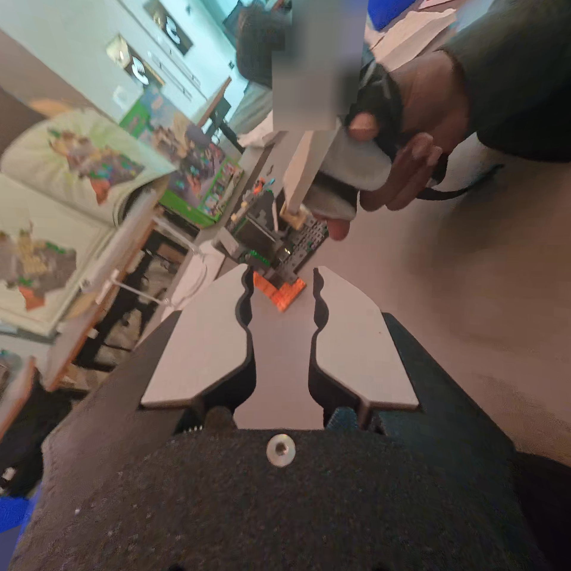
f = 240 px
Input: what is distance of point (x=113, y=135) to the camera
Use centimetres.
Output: 43.0
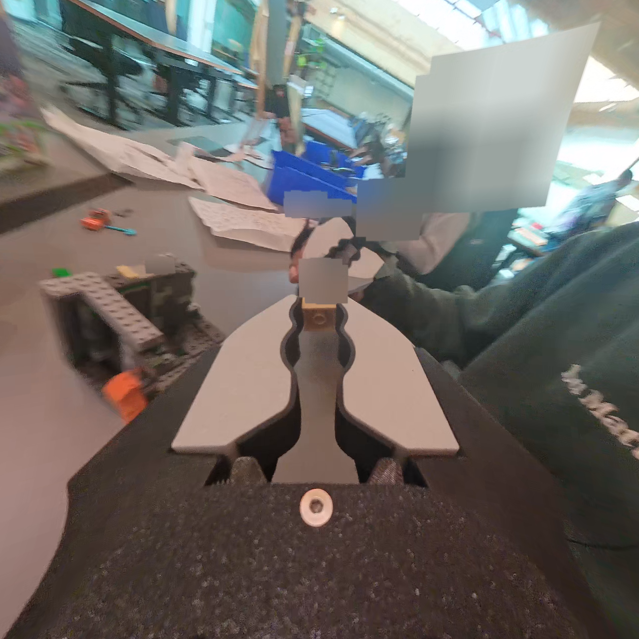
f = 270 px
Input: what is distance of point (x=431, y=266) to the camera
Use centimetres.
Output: 100.1
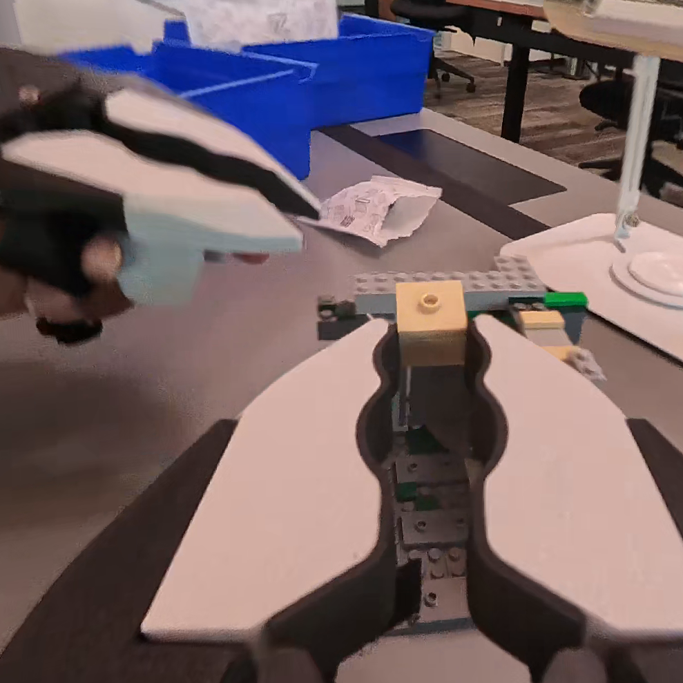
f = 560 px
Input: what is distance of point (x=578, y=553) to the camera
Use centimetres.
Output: 6.6
